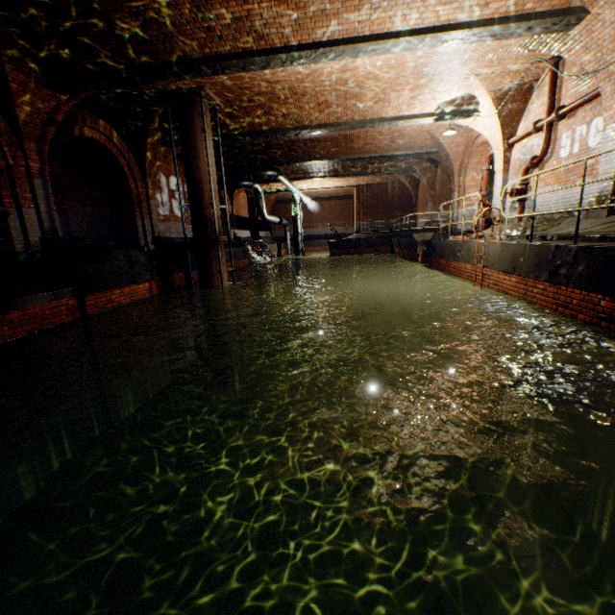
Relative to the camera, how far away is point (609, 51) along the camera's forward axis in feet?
20.3

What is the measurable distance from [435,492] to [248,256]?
1583cm

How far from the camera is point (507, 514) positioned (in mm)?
5594

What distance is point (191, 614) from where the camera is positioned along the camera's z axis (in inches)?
185

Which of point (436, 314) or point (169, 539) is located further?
point (436, 314)

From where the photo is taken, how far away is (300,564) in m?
5.51

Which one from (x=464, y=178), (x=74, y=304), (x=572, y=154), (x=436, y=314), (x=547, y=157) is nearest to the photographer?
(x=74, y=304)

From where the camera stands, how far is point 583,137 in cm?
762

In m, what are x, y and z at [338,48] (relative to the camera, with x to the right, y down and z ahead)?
(0.68, -5.61, 6.66)

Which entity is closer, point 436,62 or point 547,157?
point 436,62

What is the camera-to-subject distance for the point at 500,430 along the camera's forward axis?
7176 mm

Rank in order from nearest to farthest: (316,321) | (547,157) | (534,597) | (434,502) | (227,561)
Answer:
(534,597) < (227,561) < (434,502) < (547,157) < (316,321)

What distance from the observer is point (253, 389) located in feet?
38.4

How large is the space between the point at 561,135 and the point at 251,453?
1211 cm

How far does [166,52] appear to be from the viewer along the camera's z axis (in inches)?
268

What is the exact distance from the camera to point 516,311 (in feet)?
22.0

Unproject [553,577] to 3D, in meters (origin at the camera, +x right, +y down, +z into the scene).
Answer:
(3.61, 3.97, 4.53)

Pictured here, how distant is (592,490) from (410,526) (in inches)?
119

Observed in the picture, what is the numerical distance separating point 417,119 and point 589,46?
205 inches

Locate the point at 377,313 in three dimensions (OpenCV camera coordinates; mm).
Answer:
(4807, 431, 21219)

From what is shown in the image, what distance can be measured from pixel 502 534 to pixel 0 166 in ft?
43.9

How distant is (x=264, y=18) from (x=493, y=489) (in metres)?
10.4

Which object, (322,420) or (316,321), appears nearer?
(322,420)
